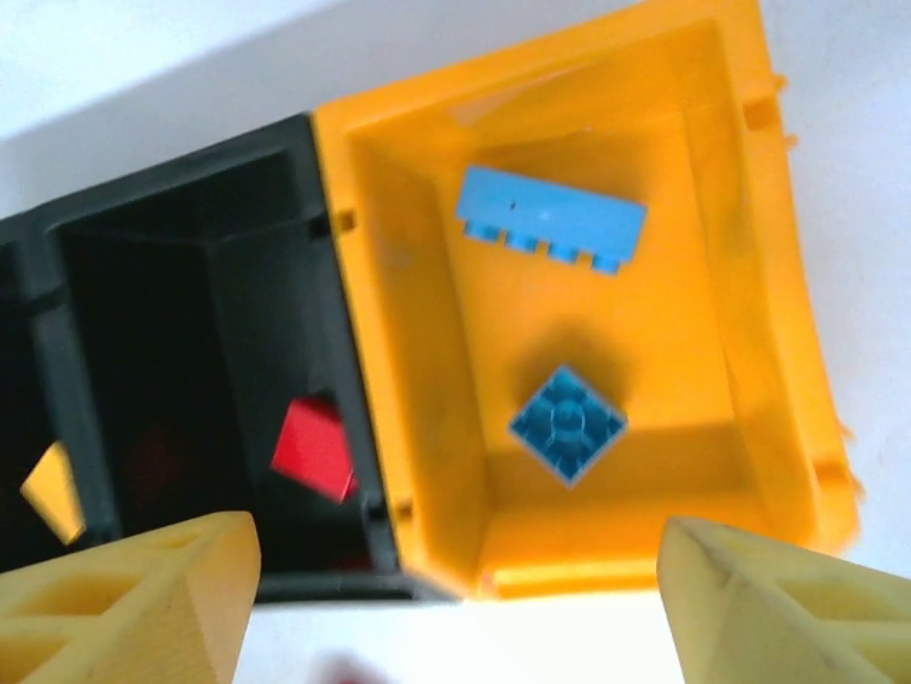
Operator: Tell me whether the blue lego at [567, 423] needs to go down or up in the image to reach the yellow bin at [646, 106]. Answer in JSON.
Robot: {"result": "up"}
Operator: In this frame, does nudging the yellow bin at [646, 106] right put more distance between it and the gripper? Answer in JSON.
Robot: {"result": true}
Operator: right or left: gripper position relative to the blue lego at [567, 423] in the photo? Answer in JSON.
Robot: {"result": "left"}
